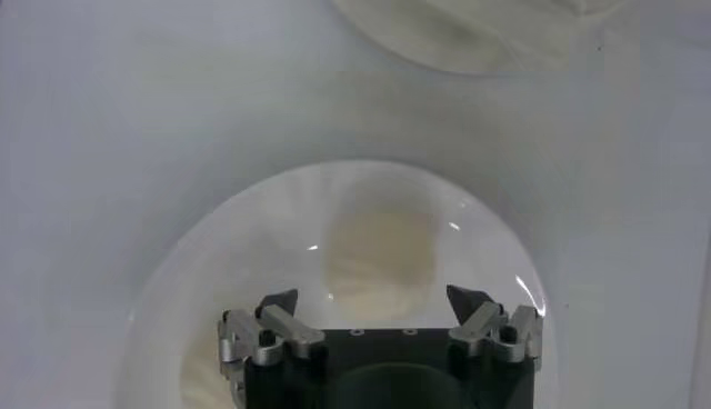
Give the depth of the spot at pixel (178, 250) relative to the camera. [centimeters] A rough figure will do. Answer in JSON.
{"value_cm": 23}
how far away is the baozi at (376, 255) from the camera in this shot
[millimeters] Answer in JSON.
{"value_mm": 269}
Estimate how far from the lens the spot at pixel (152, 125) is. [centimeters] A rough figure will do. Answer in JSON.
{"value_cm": 24}
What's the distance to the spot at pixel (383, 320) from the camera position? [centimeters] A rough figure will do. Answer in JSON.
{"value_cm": 27}
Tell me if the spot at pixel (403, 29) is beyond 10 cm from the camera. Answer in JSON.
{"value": true}
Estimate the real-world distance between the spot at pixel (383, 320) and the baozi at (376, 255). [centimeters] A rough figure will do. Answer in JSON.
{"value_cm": 5}
